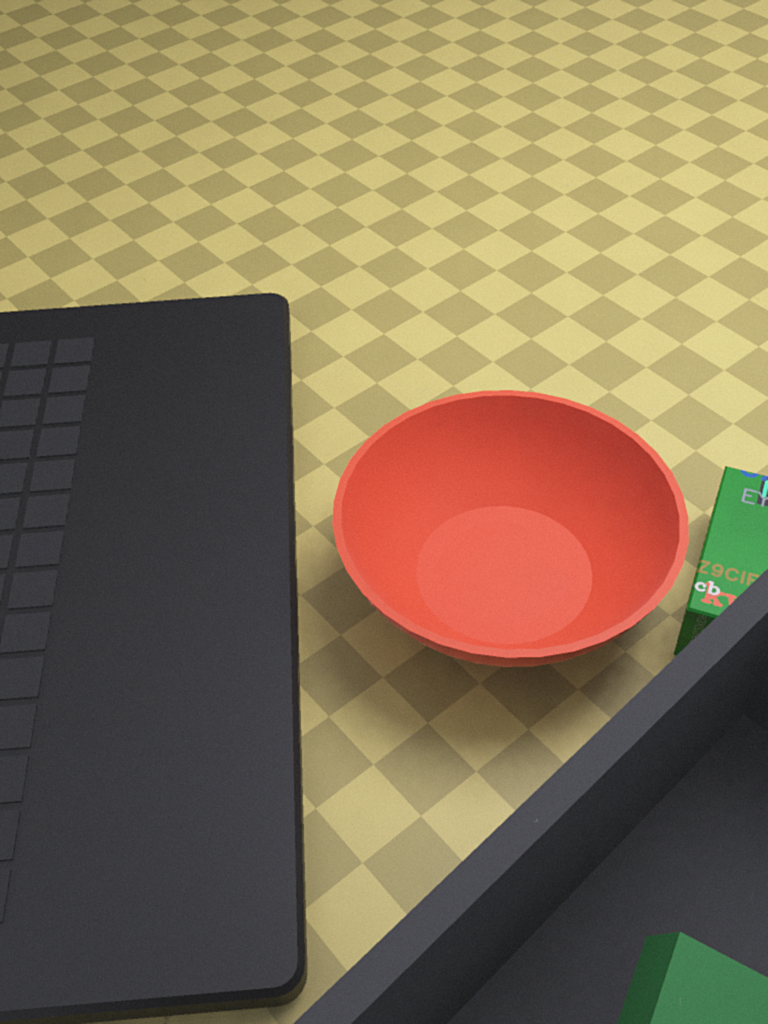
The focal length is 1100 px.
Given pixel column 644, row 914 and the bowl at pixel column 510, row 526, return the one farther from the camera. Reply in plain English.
The bowl at pixel column 510, row 526, by depth.
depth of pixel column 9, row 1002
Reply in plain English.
303 mm.
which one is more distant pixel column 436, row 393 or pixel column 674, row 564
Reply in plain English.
Pixel column 436, row 393 is further away.
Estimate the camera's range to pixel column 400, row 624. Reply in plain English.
Maybe 350 mm.
